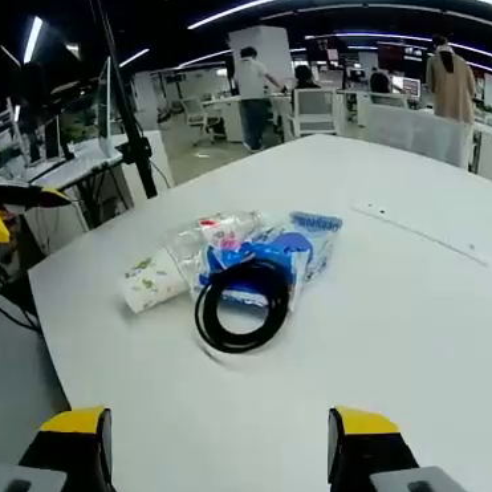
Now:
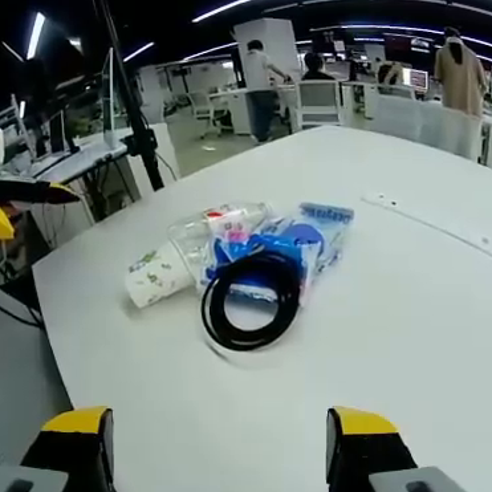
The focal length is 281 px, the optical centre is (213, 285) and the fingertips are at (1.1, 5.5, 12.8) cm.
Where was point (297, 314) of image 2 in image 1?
[286, 318]
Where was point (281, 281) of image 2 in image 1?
[272, 288]
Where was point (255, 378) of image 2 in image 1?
[249, 380]
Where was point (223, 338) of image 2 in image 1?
[216, 342]
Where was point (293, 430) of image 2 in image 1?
[286, 429]
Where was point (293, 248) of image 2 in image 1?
[283, 256]
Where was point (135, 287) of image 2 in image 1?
[131, 292]
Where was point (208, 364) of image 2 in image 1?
[203, 366]
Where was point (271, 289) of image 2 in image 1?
[262, 295]
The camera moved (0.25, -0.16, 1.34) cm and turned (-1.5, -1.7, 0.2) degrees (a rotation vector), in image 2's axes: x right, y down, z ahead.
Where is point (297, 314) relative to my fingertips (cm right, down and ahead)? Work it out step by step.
In image 1: (286, 318)
Lens distortion: small
Without the rotation = (286, 318) rotated by (1.5, 1.7, -0.2) degrees = (295, 311)
Parallax in y = 311 - 314 = -3 px, too small to triangulate
Estimated depth ~ 30.7 cm
Right of the camera ~ 9.5 cm
Down from the camera ~ 3.2 cm
From the fingertips = (right, down, depth) - fingertips = (9.5, 3.2, 30.7) - (1.1, 5.5, 12.8) = (8.4, -2.3, 17.9) cm
Would closing now pinch that exact spot? no
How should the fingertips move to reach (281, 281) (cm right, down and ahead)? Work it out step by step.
In image 1: (272, 288)
Lens distortion: small
Without the rotation = (272, 288) rotated by (1.5, 1.7, -0.2) degrees = (281, 280)
Parallax in y = 280 - 281 = -1 px, too small to triangulate
Estimated depth ~ 30.8 cm
Right of the camera ~ 7.7 cm
Down from the camera ~ -0.5 cm
From the fingertips = (right, down, depth) - fingertips = (7.7, -0.5, 30.8) - (1.1, 5.5, 12.8) = (6.6, -6.0, 18.0) cm
Would closing now pinch that exact spot? no
